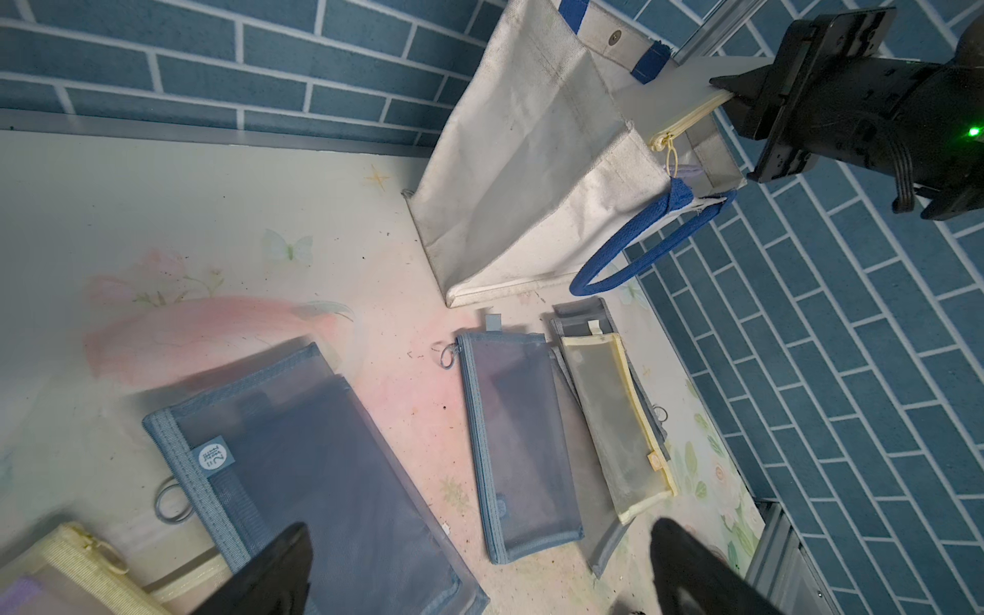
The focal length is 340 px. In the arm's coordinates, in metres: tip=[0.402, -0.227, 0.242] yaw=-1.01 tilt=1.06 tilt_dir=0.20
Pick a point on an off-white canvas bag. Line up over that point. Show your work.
Off-white canvas bag: at (531, 175)
Spot straight below the gripper: (326, 524)
Gap right in the image ≈ 0.097 m
Gap up in the image ≈ 0.259 m
Image right, in the arm's axes = (cos(yaw), sin(yaw)) = (cos(-1.01), sin(-1.01)) = (0.532, -0.847)
Image up, in the arm's axes = (-sin(yaw), cos(yaw)) = (0.847, 0.532)
Move = gap right × image right + gap up × image up = 0.097 × (0.532, -0.847) + 0.259 × (0.847, 0.532) = (0.271, 0.056) m
Goal = tip + move = (0.402, -0.227) + (0.271, 0.056) = (0.673, -0.171) m
Length of the move = √(0.271² + 0.056²) = 0.277 m
Lined up before moving (within 0.02 m)? 0.277 ≥ 0.02, so no
